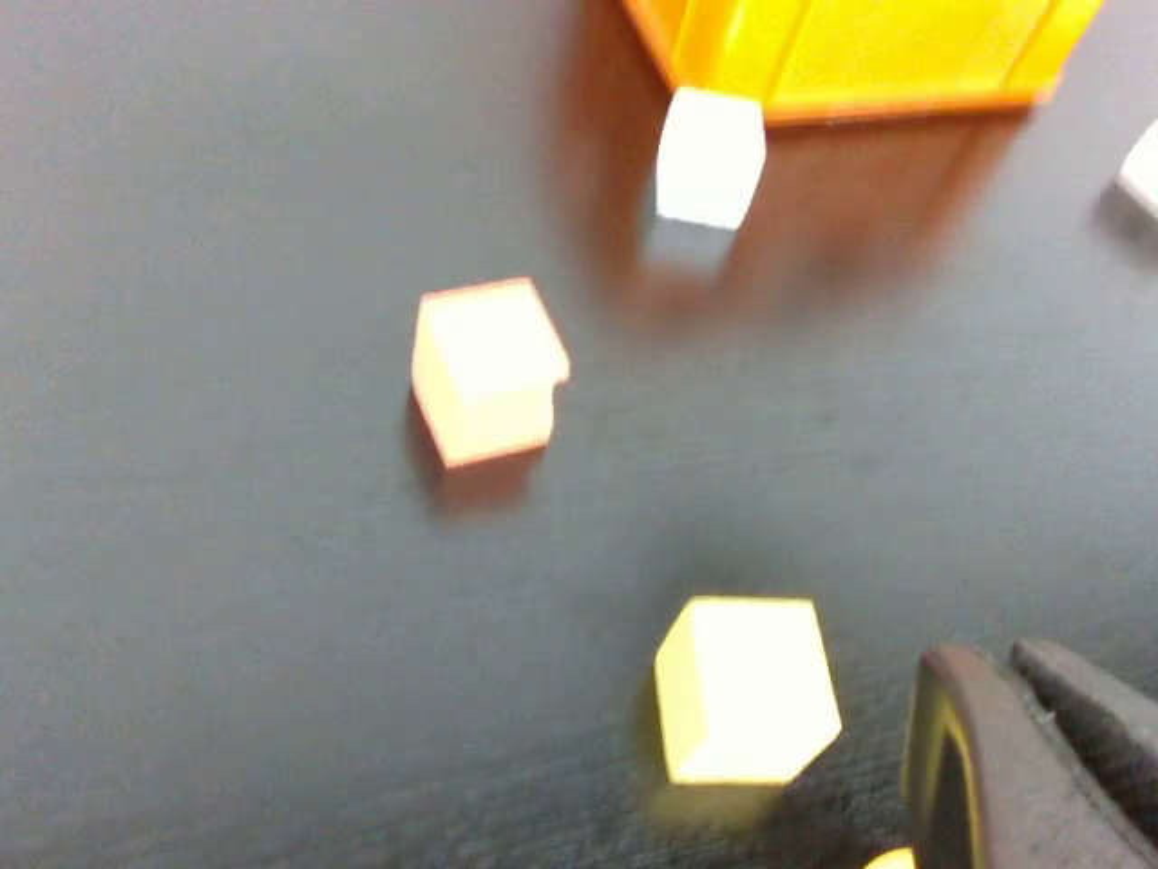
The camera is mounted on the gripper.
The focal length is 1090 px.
Query: To put the yellow cube @ x=749, y=714 on the opposite side of the orange cube @ x=489, y=366 in the camera's view, should it be moved right or left?
Result: left
Query: Sliding the yellow cube @ x=749, y=714 away from the orange cube @ x=489, y=366? Push it right or left, as the camera sees it?
Result: right
